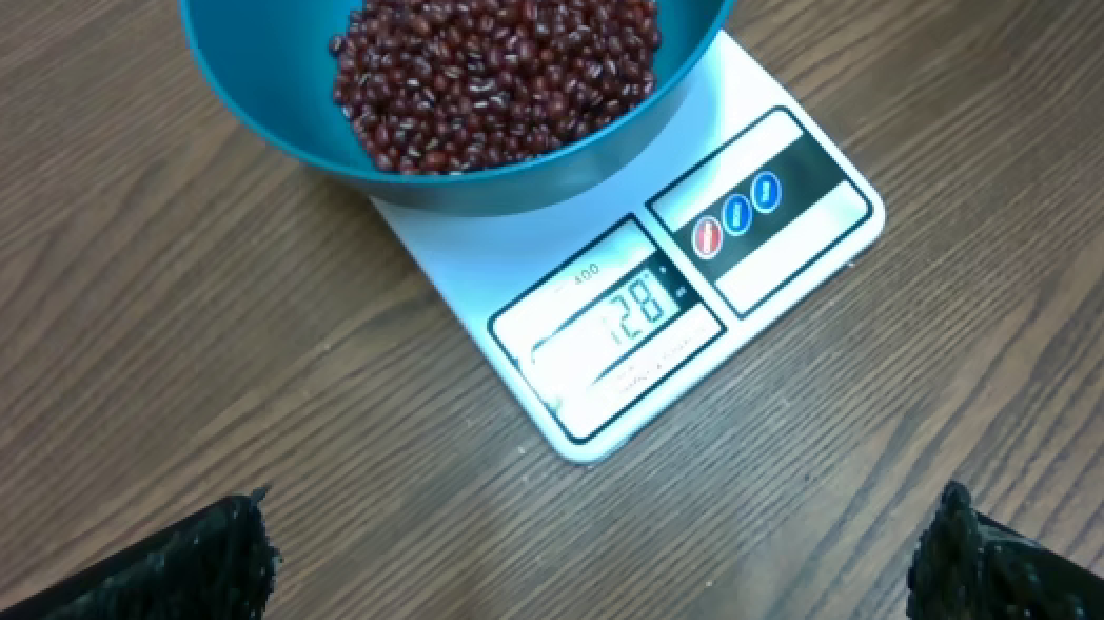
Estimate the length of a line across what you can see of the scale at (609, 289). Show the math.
Real size ≈ 15.1 cm
Edges: (475, 340), (794, 101)
Apparent size = sqrt((794 - 475)^2 + (340 - 101)^2) = 399 px
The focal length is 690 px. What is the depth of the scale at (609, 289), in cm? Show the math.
Distance = focal length * real size / apparent size = 690 * 15.1 / 399 = 26.1 cm
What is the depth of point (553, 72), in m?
0.23
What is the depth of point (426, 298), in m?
0.27
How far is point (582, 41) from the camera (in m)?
0.24
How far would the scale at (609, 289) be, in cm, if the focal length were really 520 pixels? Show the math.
Distance = focal length * real size / apparent size = 520 * 15.1 / 399 = 19.7 cm
